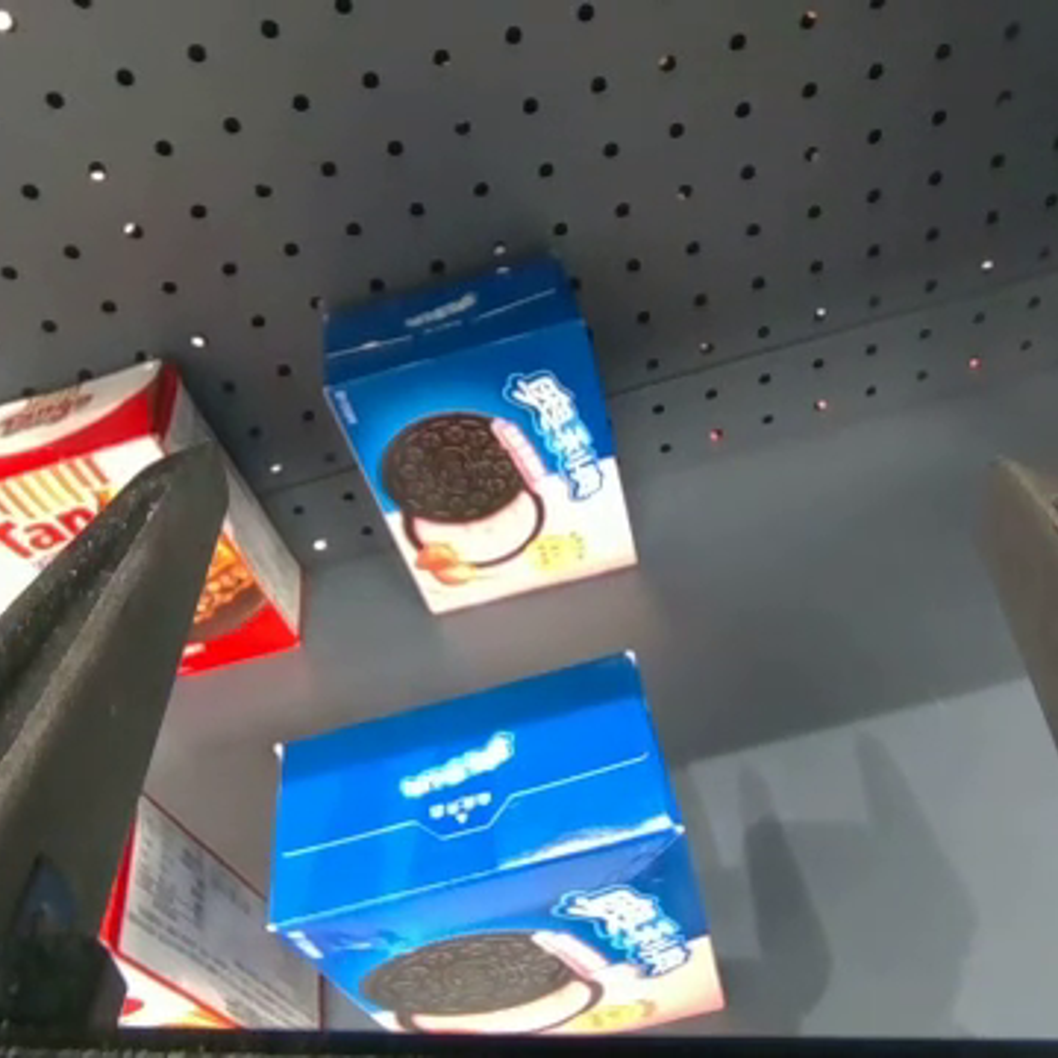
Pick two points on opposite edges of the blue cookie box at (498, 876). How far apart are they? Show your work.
True size ~ 9.4 cm
Endpoints: (278, 936), (684, 827)
Size in pixels = sqrt((684 - 278)**2 + (936 - 827)**2) = 420 px
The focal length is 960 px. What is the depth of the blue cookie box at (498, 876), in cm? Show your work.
Depth = focal length * true size / size in pixels = 960 * 9.4 / 420 = 21.5 cm
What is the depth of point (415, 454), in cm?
38.2
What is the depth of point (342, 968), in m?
0.232
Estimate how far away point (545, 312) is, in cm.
35.3
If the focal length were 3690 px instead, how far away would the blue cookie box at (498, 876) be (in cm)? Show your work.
Depth = focal length * true size / size in pixels = 3690 * 9.4 / 420 = 82.6 cm
